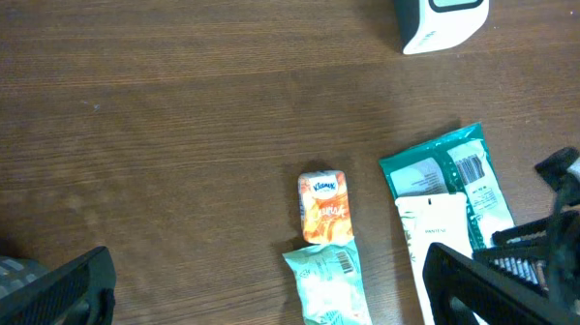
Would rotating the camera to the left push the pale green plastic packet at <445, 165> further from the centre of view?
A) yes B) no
A

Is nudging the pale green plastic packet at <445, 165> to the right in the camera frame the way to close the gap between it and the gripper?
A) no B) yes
A

